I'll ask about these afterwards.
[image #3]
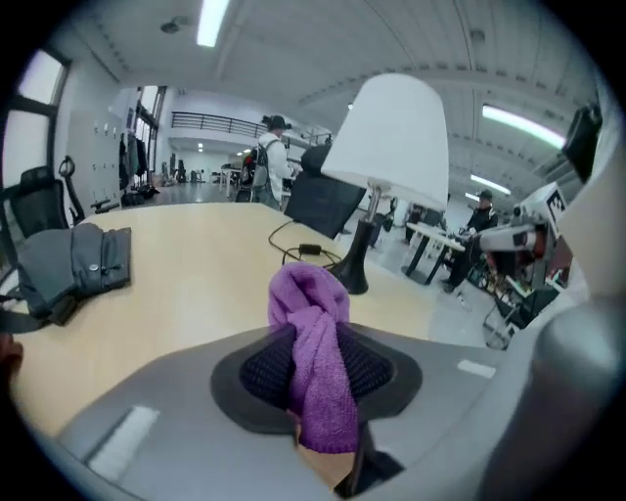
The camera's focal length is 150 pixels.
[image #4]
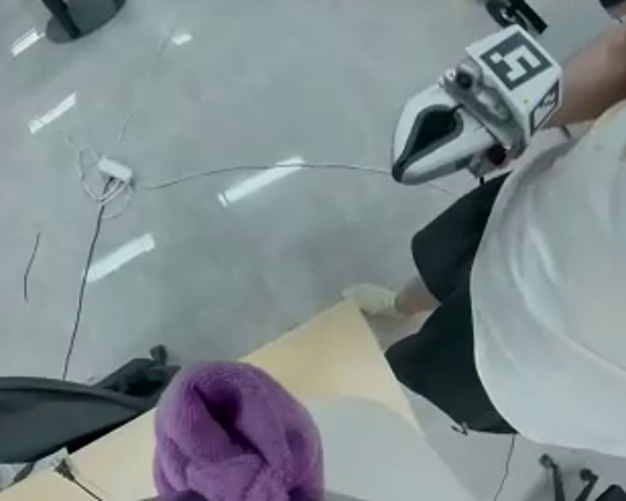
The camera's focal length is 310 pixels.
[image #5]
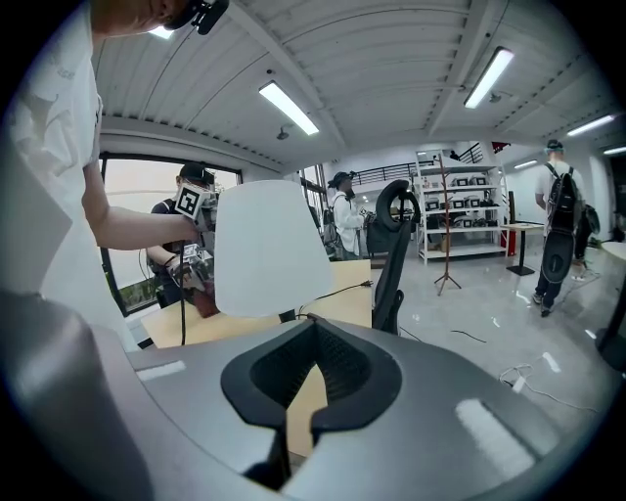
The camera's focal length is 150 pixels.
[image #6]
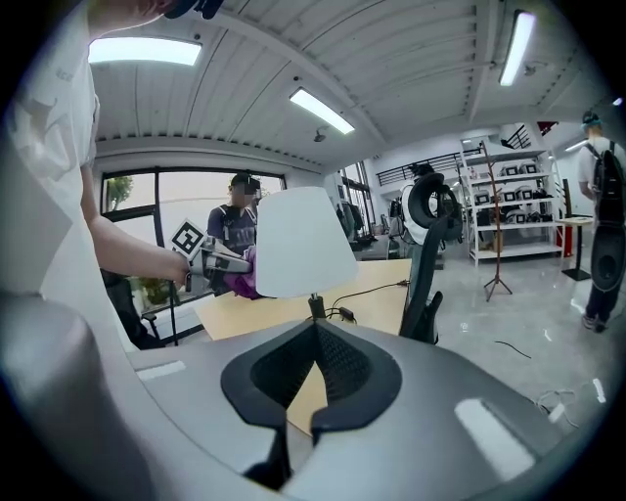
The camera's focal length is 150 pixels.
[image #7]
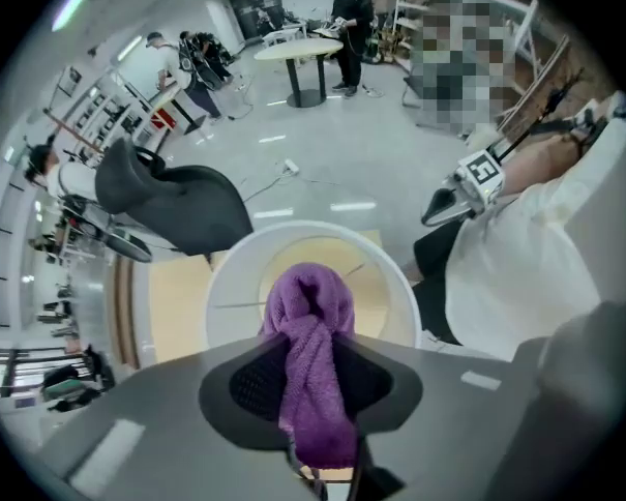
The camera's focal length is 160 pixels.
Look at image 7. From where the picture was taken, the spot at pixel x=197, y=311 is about 45.8 centimetres away.
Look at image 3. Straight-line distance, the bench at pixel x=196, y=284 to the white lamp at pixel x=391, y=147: 33.0 centimetres.
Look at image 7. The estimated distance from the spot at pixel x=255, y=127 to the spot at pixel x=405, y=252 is 217.7 centimetres.
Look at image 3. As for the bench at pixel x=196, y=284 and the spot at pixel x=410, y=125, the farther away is the bench at pixel x=196, y=284.
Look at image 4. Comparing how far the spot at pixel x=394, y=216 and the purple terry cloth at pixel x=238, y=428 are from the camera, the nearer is the purple terry cloth at pixel x=238, y=428.
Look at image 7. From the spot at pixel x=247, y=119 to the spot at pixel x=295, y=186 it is 139.5 centimetres.
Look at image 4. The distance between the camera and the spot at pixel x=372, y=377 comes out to 45.6 centimetres.
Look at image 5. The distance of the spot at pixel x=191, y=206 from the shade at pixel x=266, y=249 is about 24.3 centimetres.
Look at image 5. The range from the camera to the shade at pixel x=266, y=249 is 17.1 centimetres.
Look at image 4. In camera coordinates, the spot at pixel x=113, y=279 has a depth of 114.9 centimetres.
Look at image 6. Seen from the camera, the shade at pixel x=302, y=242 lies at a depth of 22.1 centimetres.
